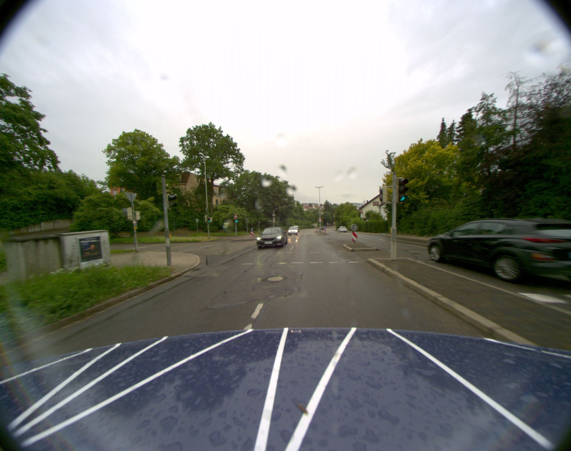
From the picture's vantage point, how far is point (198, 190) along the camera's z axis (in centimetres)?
4422

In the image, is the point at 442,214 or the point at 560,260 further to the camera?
the point at 442,214

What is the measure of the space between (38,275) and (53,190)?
48.4 meters

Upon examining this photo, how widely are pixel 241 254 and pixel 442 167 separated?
75.5 ft

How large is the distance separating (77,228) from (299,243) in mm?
35353

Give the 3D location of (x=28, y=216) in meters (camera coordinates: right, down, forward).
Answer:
(-38.46, -1.74, 29.89)

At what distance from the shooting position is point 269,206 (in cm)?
5632

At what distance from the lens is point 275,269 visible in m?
7.68

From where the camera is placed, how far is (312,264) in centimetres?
815

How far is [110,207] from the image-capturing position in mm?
25519

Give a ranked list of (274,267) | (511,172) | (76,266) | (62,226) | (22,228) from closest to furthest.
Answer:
(76,266)
(274,267)
(511,172)
(22,228)
(62,226)

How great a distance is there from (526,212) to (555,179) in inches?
77.1

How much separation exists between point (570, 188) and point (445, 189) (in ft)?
43.8

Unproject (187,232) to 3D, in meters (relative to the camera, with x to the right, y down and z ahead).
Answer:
(-19.81, 0.93, 39.92)

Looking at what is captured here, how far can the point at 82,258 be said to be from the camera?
215 inches

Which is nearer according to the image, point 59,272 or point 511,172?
point 59,272

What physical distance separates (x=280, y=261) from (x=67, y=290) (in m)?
6.72

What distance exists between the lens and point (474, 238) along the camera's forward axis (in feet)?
19.1

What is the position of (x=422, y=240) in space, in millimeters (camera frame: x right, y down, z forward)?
(12331, 1175, 18244)

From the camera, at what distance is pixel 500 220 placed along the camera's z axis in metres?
13.1

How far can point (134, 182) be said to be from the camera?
1413 inches

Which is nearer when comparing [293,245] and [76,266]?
[76,266]

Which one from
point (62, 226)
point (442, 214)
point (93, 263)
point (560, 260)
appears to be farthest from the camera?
point (62, 226)
